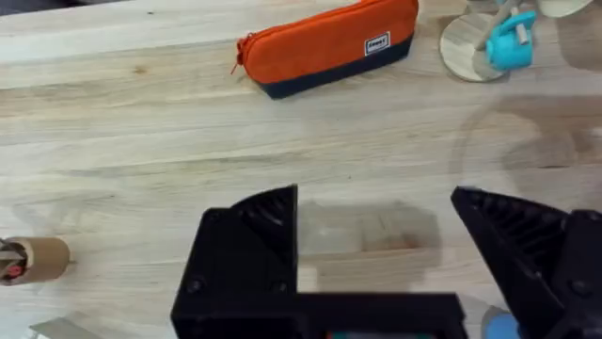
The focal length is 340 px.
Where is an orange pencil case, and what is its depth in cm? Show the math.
Location: (329, 45)
Opposite edges: (246, 71), (417, 20)
Size in the image = sqrt((417 - 246)^2 + (71 - 20)^2) = 178 px
Real size ≈ 23.4 cm
Distance = focal length * real size / size in the image = 340 * 23.4 / 178 = 44.7 cm
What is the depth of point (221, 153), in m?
0.487
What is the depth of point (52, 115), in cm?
53.4
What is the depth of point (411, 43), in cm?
49.6
